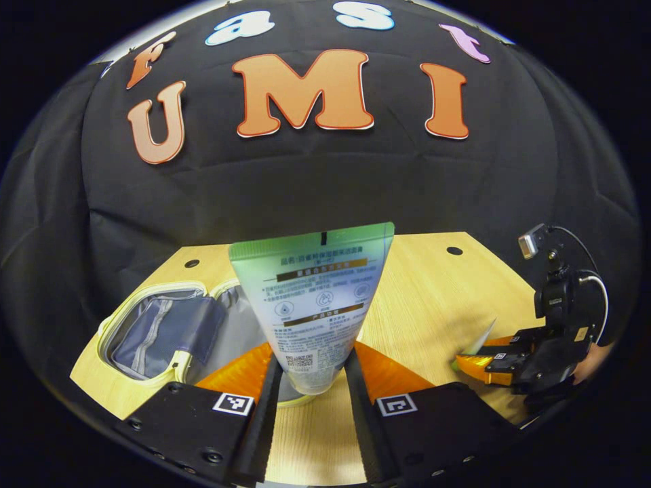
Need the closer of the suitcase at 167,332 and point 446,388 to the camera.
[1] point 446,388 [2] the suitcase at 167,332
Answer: 1
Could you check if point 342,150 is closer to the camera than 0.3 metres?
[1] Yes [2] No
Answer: 2
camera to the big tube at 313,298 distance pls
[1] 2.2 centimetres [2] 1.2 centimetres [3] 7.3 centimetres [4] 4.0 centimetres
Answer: 3
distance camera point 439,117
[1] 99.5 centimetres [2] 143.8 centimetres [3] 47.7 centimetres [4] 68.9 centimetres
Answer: 3
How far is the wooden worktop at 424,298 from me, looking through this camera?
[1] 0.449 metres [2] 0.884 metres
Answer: 1
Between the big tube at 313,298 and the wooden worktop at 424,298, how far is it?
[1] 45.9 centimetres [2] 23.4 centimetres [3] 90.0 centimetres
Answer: 1
